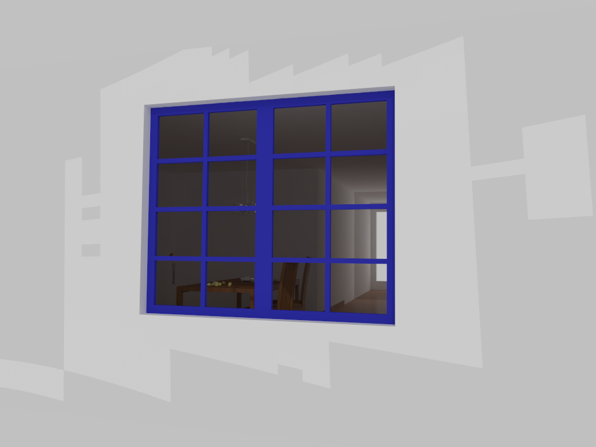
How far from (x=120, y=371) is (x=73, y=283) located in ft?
2.30

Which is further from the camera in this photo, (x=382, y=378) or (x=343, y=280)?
(x=343, y=280)

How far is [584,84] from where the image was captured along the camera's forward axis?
282 cm

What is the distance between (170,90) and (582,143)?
2.55 m

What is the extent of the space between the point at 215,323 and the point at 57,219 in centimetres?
141

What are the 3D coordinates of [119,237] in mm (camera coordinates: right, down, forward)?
(-1226, 98, 3547)

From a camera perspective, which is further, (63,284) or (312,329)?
(63,284)

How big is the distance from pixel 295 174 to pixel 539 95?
595cm

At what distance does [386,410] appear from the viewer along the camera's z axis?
301 centimetres

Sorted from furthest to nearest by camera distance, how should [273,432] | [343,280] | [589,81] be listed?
1. [343,280]
2. [273,432]
3. [589,81]

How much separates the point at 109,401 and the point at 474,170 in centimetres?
280

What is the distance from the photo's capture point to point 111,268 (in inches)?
140

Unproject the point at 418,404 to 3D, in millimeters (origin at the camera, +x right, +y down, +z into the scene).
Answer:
(694, 1042, 2966)

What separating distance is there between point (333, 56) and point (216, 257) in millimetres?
1492

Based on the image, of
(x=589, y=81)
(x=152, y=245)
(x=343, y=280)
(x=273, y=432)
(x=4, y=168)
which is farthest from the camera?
(x=343, y=280)

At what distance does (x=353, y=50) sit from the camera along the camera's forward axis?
3170 mm

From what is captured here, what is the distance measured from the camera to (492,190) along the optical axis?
9.56 feet

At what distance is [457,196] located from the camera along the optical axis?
2.97m

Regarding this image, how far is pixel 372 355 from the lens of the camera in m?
3.05

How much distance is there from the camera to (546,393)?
279cm

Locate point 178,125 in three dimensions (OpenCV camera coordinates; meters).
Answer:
(-1.30, -1.07, 5.64)

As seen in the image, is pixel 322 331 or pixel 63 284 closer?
pixel 322 331

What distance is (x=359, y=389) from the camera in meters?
3.06
